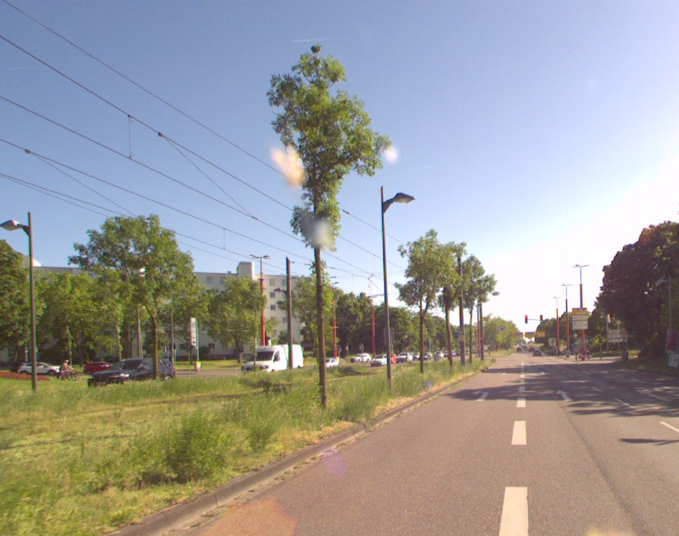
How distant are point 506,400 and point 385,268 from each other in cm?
544

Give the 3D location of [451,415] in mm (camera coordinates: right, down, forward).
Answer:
(2658, 3423, 12389)

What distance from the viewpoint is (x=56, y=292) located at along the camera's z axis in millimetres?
87874

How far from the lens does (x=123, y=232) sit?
81.9 feet

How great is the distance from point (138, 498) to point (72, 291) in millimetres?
91159

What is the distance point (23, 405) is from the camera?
1517cm

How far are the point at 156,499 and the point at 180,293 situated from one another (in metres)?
24.1

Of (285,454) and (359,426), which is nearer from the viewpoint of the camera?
(285,454)

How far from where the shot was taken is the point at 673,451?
6.79m

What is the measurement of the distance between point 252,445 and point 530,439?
14.8ft

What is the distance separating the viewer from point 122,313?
295 ft

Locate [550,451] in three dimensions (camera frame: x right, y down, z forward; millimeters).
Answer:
(3123, 2682, 7405)

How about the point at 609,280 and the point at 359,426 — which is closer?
the point at 359,426

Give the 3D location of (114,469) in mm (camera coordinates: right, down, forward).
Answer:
(-2590, 2394, 7017)

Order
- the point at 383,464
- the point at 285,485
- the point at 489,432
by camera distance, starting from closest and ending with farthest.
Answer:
the point at 285,485
the point at 383,464
the point at 489,432

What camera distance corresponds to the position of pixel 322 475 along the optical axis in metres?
6.75

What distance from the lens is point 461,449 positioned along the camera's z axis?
794cm

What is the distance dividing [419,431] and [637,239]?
4819 centimetres

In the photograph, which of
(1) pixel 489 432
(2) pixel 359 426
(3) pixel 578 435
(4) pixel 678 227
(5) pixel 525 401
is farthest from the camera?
(4) pixel 678 227

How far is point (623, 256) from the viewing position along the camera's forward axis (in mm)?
46192

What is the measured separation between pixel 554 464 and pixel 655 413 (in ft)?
21.9

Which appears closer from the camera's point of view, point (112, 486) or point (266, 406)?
point (112, 486)

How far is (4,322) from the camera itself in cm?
3614
